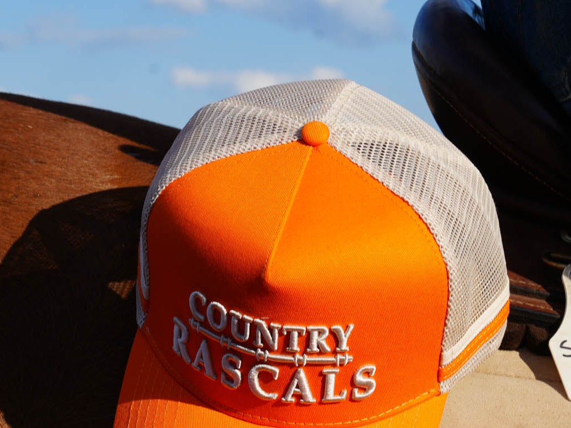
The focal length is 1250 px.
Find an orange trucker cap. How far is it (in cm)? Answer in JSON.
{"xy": [302, 322], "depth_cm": 62.2}
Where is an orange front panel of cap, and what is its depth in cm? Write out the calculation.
Pixel: (294, 289)
Opposite edges: (150, 213), (436, 364)
Size in pixels = √((436 - 150)² + (364 - 213)²) = 323 px
Actual size ≈ 16.3 cm
Distance from the camera = focal length · actual size / size in pixels = 1250 · 16.3 / 323 = 63.1 cm
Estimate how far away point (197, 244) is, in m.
0.629
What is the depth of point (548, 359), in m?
0.741
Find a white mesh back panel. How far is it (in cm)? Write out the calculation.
Pixel: (384, 161)
Opposite edges: (207, 105), (503, 254)
Size in pixels = √((503 - 207)² + (254 - 105)²) = 331 px
Actual size ≈ 17.4 cm
Distance from the camera = focal length · actual size / size in pixels = 1250 · 17.4 / 331 = 65.7 cm
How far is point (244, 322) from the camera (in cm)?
62.7
